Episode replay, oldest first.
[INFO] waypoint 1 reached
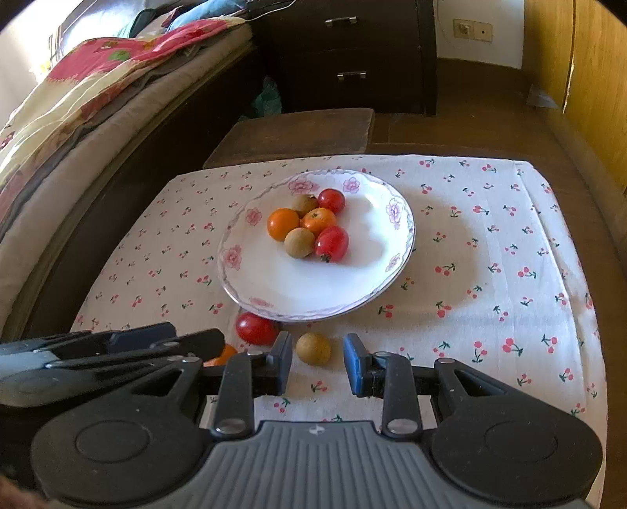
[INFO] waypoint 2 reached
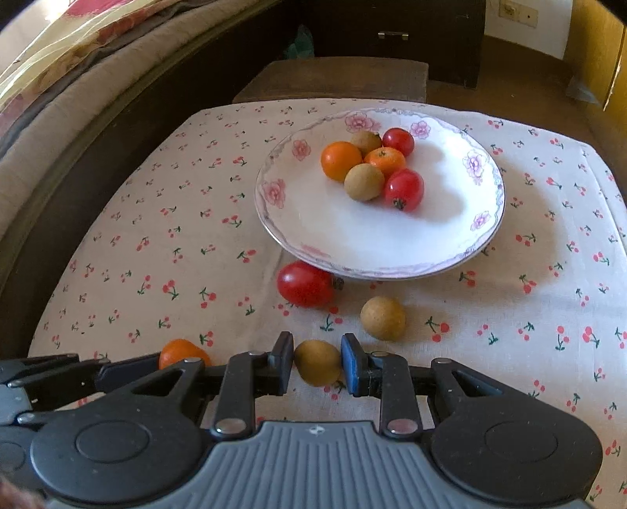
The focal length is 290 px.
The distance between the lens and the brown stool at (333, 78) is 35.1 cm.
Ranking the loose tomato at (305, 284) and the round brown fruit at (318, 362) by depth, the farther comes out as the loose tomato.
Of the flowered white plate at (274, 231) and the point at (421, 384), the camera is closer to the point at (421, 384).
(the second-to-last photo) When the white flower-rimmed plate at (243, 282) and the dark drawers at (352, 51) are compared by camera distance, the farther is the dark drawers.
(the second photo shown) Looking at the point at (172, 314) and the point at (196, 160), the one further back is the point at (196, 160).
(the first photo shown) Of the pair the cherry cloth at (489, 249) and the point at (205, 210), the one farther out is the point at (205, 210).
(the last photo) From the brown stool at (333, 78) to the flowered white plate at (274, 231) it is 30.7 cm.
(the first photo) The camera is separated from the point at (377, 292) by 20.6 cm.
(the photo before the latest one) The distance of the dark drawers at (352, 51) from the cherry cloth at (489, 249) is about 80.9 cm.
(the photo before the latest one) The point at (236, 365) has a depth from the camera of 8.8 cm.
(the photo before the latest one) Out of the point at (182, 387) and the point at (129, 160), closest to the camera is the point at (182, 387).
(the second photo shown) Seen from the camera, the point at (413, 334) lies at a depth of 16.7 cm.
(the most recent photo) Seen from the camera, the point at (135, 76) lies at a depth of 29.1 cm.
